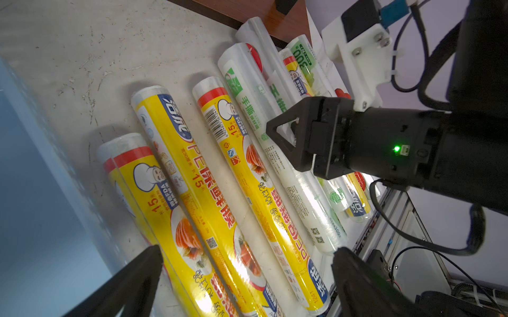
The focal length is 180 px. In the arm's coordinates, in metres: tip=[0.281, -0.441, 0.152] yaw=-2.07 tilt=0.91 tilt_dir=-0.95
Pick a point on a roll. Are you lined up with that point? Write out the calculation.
Roll: at (152, 102)
Where the gripper would land, going straight down: (201, 239)
Gap right in the picture ≈ -0.062 m
Gap up in the picture ≈ 0.121 m
Picture right, in the arm's axes = (cos(yaw), sin(yaw)) = (cos(-2.07), sin(-2.07)) = (-0.479, -0.878)
Picture up, in the arm's axes = (-sin(yaw), cos(yaw)) = (0.878, -0.479)
Move = gap right · picture right + gap up · picture up = -0.062 · (-0.479, -0.878) + 0.121 · (0.878, -0.479) = (0.136, -0.004) m
Target = tip + move = (0.281, -0.441) + (0.136, -0.004) = (0.417, -0.445) m
Distance to move = √(0.136² + (-0.004)²) = 0.136 m
Lined up (within 0.02 m)? 0.136 ≥ 0.02, so no
